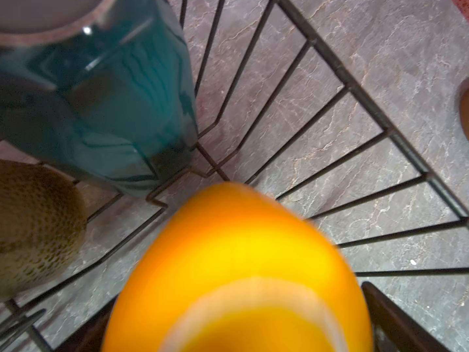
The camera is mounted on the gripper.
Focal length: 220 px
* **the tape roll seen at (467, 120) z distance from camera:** 25.0 cm
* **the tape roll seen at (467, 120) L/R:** right
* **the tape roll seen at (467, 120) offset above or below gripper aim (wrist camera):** up 2.3 cm
